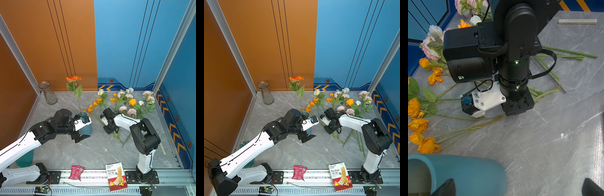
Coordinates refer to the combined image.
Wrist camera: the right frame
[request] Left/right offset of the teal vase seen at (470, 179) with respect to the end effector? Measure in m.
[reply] left: 0.063 m
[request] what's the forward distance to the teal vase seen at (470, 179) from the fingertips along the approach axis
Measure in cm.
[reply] 5.8 cm
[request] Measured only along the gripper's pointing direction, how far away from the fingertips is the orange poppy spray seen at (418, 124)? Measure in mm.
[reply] 267 mm
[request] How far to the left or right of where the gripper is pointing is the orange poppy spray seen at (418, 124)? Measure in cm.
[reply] left: 29.1 cm
